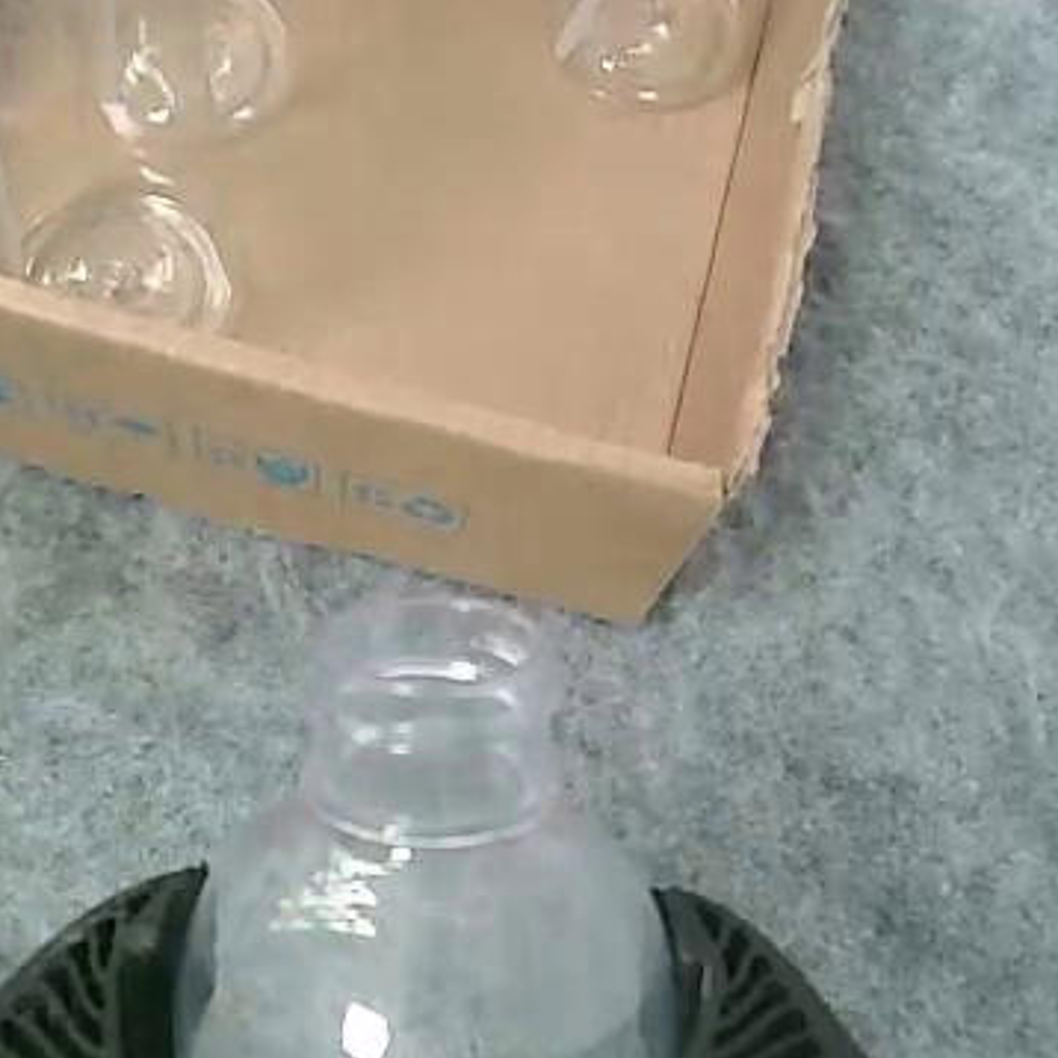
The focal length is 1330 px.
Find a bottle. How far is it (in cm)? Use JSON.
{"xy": [429, 994], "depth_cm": 12.3}
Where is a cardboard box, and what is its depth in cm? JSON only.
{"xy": [495, 367], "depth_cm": 23.5}
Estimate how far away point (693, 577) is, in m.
0.224
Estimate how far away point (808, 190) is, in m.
0.195
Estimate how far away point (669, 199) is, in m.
0.245
